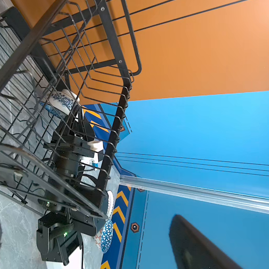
the floral bowl located at 62,102 depth (from camera): 14.0 in
the spot at pixel 15,93 z distance from camera: 13.8 in
the rack located at 6,102 depth from viewpoint: 12.9 in
the spot at pixel 23,261 distance to camera: 15.5 in
the spot at pixel 124,105 depth: 13.6 in
straight-line distance the rack located at 6,102 to the floral bowl located at 62,102: 5.2 in
true distance the spot at pixel 23,261 to the spot at pixel 124,105: 17.2 in
depth diff the spot at pixel 191,185 - the spot at pixel 128,113: 13.9 in
